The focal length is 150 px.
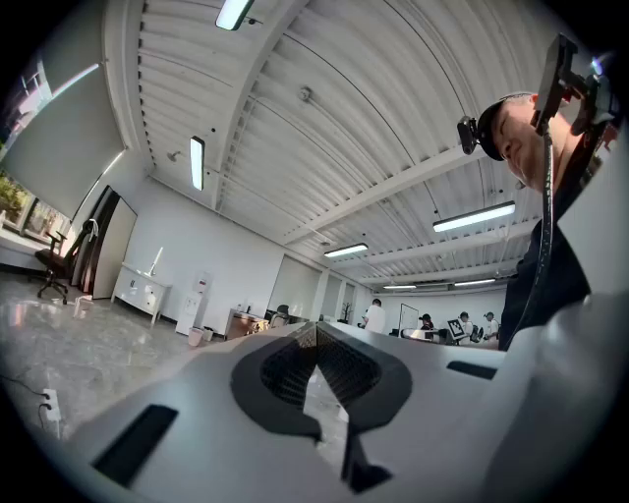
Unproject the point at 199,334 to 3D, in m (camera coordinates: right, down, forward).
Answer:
(-2.070, 1.532, 2.073)

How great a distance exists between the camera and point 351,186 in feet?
6.73

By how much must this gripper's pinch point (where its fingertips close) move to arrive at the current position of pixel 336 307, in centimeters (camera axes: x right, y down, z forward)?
(79.1, 199.7, 497.8)

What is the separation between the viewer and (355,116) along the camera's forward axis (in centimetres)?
116.7

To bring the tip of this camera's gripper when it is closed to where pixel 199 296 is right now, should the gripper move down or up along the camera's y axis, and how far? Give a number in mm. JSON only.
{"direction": "down", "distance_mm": 892}

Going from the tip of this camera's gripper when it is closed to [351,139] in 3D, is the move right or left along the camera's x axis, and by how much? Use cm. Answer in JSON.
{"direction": "right", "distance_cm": 40.7}

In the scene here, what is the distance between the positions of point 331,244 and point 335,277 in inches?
99.50

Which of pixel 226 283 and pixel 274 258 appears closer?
pixel 226 283

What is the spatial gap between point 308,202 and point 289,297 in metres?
2.88

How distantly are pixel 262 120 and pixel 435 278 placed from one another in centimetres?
560.2

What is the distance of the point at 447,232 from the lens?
228.4cm

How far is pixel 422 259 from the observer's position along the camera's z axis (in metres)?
3.47

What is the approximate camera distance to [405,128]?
43.94 inches

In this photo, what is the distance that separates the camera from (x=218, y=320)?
9.653ft

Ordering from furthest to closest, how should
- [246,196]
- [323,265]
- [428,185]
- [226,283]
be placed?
[323,265] > [226,283] > [246,196] > [428,185]

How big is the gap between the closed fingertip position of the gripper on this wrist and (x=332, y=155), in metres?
1.98

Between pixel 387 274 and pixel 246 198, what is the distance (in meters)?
4.97

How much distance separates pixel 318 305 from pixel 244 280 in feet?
8.29

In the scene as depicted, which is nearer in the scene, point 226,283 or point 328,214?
point 328,214

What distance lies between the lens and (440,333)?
0.985 feet

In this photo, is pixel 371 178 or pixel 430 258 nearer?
pixel 371 178

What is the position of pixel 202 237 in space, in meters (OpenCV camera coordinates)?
(-2.658, -0.297, 3.083)

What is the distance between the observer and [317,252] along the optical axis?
4802 mm

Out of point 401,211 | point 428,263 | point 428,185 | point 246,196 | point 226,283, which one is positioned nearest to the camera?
point 428,185

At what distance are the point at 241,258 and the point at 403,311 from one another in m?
4.05

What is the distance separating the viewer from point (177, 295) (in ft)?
8.25

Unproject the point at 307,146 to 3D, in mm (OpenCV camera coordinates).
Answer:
(-87, -1271, 1627)
